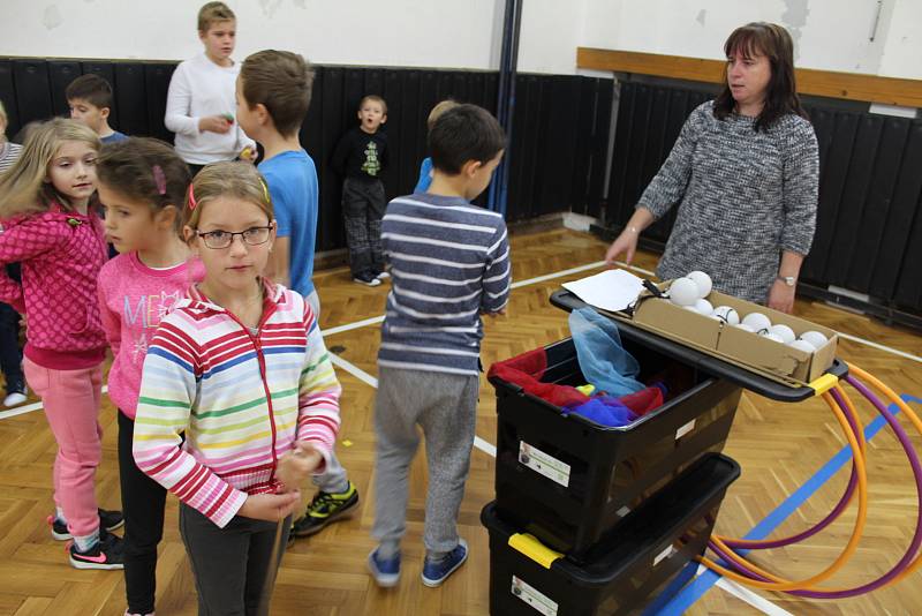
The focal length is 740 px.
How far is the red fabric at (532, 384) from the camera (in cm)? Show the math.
Edge pixels: (498, 361), (586, 400)
Physical span ≈ 24.7 cm
Span in pixels = sqrt((586 - 498)^2 + (400 - 361)^2) = 96 px
Depth = focal length * physical span / span in pixels = 740 * 24.7 / 96 = 190.4 cm
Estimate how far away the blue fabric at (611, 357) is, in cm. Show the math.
Edge pixels: (579, 307), (623, 396)
Physical span ≈ 27.4 cm
Span in pixels = sqrt((623 - 579)^2 + (396 - 307)^2) = 99 px
Depth = focal length * physical span / span in pixels = 740 * 27.4 / 99 = 204.8 cm
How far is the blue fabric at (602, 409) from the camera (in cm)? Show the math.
Edge pixels: (568, 409), (636, 417)
Physical span ≈ 16.5 cm
Span in pixels = sqrt((636 - 568)^2 + (417 - 409)^2) = 68 px
Depth = focal length * physical span / span in pixels = 740 * 16.5 / 68 = 179.6 cm
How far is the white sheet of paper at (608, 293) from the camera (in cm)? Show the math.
Edge pixels: (562, 285), (644, 290)
Physical span ≈ 24.7 cm
Span in pixels = sqrt((644 - 562)^2 + (290 - 285)^2) = 82 px
Depth = focal length * physical span / span in pixels = 740 * 24.7 / 82 = 222.9 cm
